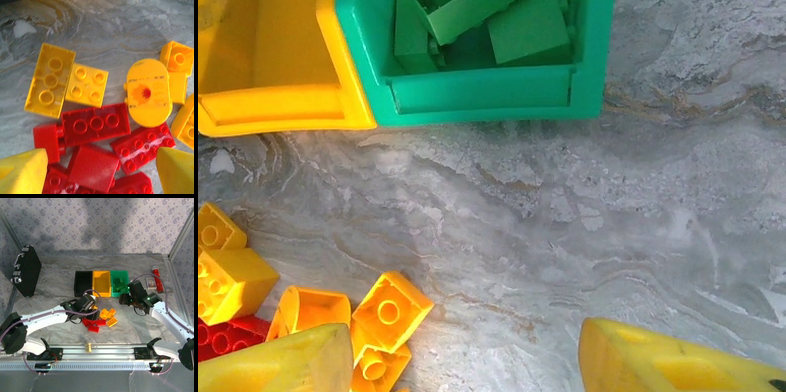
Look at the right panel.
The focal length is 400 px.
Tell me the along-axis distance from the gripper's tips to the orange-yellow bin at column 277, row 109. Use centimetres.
16.0 cm forward.
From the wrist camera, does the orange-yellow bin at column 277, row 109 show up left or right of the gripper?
Hmm, left.
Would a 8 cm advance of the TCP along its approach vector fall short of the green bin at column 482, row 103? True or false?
True.
